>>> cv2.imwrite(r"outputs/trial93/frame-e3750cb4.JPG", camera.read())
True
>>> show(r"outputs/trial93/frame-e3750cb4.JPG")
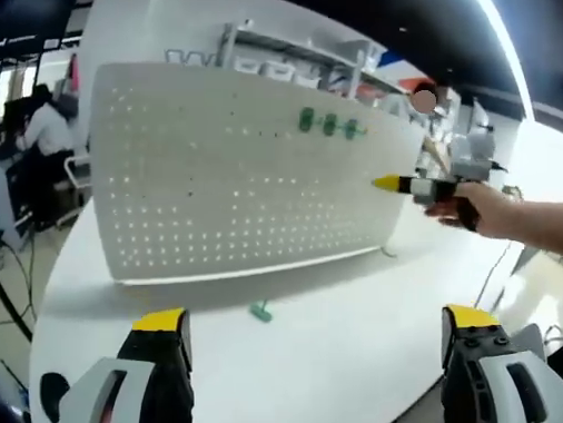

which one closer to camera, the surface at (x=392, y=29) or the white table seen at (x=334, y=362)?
the white table seen at (x=334, y=362)
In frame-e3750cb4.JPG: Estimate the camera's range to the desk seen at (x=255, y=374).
0.279 meters
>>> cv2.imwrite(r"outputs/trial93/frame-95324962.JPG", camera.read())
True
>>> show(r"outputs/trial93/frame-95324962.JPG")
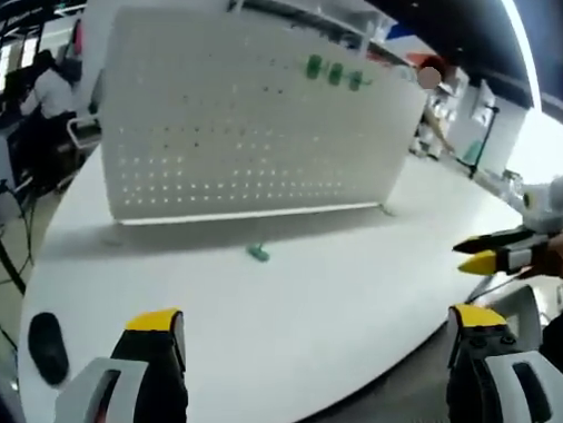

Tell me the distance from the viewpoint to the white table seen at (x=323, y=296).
0.357 meters
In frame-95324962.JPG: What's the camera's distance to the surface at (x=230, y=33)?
0.276 meters
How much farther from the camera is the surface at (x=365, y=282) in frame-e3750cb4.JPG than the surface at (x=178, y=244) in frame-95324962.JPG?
0.120 meters
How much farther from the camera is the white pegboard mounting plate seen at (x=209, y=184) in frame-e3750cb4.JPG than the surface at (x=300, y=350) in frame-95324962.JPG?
0.090 meters
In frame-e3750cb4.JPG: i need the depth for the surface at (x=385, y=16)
2.063 meters
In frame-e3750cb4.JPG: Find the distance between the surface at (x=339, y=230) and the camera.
0.543 meters
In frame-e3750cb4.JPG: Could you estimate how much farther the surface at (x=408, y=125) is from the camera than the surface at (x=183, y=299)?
0.110 meters
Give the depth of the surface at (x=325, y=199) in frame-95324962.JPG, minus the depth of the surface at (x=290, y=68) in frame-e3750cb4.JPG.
-1.438 meters
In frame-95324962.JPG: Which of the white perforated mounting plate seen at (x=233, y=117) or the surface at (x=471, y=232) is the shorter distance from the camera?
the white perforated mounting plate seen at (x=233, y=117)
